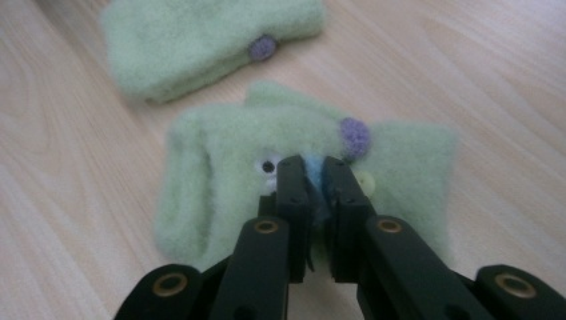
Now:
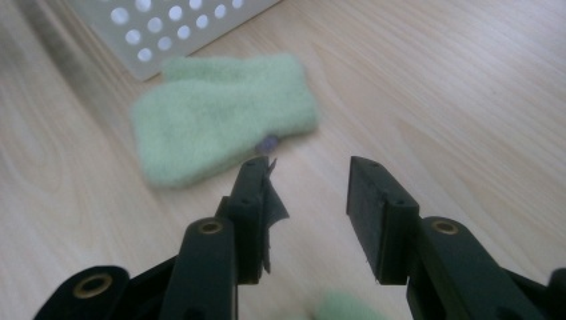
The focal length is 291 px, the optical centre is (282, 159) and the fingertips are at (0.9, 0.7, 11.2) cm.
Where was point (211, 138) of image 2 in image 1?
[195, 37]
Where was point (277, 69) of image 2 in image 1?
out of view
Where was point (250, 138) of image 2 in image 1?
[241, 33]
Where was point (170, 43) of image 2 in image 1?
out of view
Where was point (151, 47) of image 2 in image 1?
out of view
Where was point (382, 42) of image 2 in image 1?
out of view
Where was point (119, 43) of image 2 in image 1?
out of view
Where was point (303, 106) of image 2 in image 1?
[305, 2]
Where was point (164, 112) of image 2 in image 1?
[139, 12]
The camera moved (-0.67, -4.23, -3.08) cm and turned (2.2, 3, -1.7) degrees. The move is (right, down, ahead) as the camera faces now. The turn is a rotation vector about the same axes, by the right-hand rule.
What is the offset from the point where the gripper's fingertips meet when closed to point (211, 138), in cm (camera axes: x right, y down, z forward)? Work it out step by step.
Same point in image 1: (195, 37)
Lens distortion: small
Corrected for the turn = (195, 37) rotated by (-2.2, -3, 1.7) degrees = (183, 45)
Shift in y = 45 - 138 = -93 px
Pixels from centre = 45 - 159 = -114 px
Depth = (focal length · move down - pixels from centre · move ahead) / shift = (291 · (-4.23) - (-114) · (-3.08)) / (-93) = (-1230.93 - 351.12) / (-93) = -1582.05 / (-93) = 17.0 cm
Right of the camera = (x - centre x) · depth / focal length = (211 - 282) · 17.0 / 291 = -4.1 cm
Down from the camera = (y - centre y) · depth / focal length = (138 - 159) · 17.0 / 291 = -1.2 cm
From the fingertips = (right, down, depth) - fingertips = (-4.1, -1.2, 17.0) - (0.9, 0.7, 11.2) = (-5.0, -1.9, 5.8) cm
Between the fingers? no
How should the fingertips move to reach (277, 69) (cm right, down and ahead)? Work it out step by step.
Same point in image 1: out of view, so can't triangulate
Depth ≈ 20.8 cm
Right of the camera = (x - centre x) · depth / focal length = (277 - 282) · 20.8 / 291 = -0.4 cm
Down from the camera = (y - centre y) · depth / focal length = (69 - 159) · 20.8 / 291 = -6.4 cm
From the fingertips = (right, down, depth) - fingertips = (-0.4, -6.4, 20.8) - (0.9, 0.7, 11.2) = (-1.3, -7.1, 9.6) cm
Between the fingers? no
